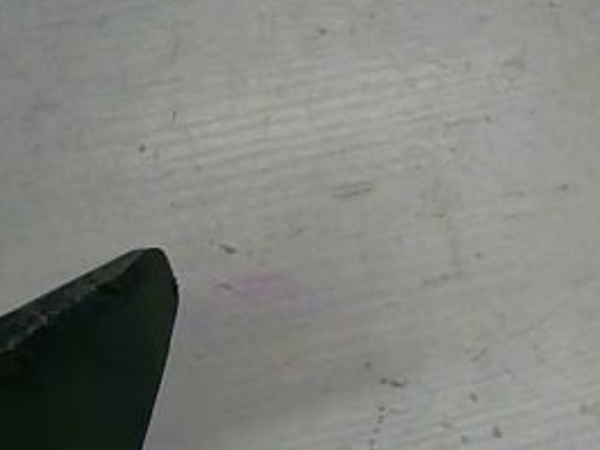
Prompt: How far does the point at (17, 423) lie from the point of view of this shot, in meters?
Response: Looks like 0.107 m.

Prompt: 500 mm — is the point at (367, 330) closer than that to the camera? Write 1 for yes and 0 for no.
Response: 1

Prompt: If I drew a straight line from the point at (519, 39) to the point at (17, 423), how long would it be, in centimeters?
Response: 18.8 cm or so.

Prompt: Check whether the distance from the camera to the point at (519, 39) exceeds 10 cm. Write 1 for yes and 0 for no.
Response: 1

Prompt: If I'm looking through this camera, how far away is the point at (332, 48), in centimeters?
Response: 24.5 cm.

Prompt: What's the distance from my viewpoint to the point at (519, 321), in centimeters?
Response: The depth is 24.9 cm.

